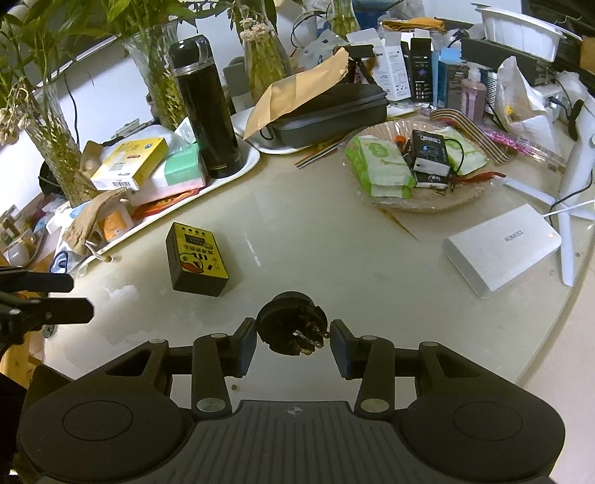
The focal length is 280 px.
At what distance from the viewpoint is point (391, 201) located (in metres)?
0.32

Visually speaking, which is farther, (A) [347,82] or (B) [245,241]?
(A) [347,82]

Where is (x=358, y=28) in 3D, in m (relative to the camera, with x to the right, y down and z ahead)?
(0.163, -0.584, 0.516)

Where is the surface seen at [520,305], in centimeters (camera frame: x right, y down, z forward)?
(23.2, 4.8, 21.4)

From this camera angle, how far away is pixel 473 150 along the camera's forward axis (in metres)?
0.33

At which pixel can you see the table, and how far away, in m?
[335, 253], 0.305 m

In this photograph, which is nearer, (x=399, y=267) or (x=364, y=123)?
(x=399, y=267)

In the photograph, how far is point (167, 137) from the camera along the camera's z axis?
16.41 inches

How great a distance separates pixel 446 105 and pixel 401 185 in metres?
0.34

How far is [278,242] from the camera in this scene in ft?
1.09

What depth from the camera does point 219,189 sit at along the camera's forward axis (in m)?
0.43

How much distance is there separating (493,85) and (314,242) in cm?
49.0

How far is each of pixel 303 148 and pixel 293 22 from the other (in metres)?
0.85

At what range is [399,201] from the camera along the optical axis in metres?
0.32

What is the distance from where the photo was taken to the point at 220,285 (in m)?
0.28

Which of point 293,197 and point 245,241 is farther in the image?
point 293,197

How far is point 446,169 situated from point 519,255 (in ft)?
0.50

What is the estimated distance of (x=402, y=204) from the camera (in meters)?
0.31
